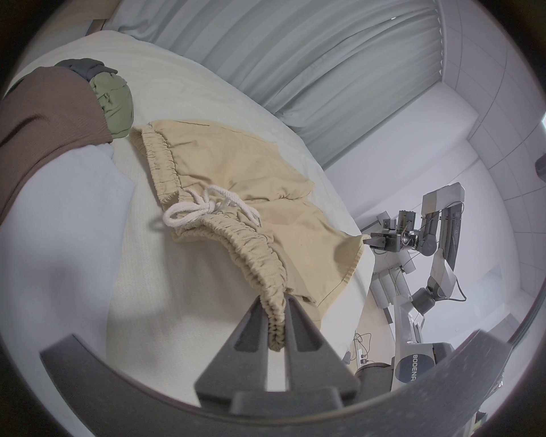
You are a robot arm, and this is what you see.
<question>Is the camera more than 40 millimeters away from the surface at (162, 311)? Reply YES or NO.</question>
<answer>YES.</answer>
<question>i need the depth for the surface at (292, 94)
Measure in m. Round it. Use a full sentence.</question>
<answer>Seen from the camera, the surface at (292, 94) lies at a depth of 1.03 meters.</answer>
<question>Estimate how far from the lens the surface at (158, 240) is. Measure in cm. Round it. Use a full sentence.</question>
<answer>From the viewpoint of this photo, the surface at (158, 240) is 12 centimeters away.</answer>
